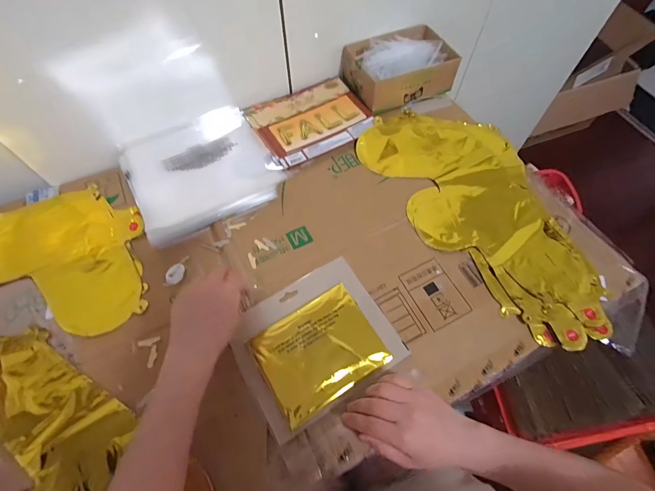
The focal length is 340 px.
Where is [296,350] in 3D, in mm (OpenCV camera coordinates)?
(-39, 134, 436)

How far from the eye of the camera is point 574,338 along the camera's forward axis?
1.483 ft

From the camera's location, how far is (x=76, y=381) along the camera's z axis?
0.42 m

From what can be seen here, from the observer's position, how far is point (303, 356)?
0.43 meters

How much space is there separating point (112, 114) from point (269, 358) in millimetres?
472

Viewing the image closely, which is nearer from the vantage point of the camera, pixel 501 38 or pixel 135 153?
pixel 135 153

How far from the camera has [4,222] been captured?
0.54 m

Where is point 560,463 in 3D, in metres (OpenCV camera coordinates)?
(0.244, 0.228, 0.358)

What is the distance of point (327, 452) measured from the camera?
0.40 m

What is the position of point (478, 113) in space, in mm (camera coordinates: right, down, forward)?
(617, -541, 1393)

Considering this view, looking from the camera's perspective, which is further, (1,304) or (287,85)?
(287,85)

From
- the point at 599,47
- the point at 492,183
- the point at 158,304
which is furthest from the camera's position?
the point at 599,47

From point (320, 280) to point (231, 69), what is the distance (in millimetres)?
413

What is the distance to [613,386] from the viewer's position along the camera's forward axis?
2.175ft

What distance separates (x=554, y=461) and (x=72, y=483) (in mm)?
521

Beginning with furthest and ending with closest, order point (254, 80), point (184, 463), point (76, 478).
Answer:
point (254, 80), point (76, 478), point (184, 463)

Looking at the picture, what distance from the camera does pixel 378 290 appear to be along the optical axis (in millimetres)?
484

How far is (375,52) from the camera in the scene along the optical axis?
2.148 ft

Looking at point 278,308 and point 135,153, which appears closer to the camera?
point 278,308

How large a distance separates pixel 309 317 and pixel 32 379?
35.2 centimetres

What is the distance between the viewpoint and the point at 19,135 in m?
0.50

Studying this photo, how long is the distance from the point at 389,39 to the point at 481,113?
0.90m

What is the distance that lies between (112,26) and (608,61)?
1.77 m
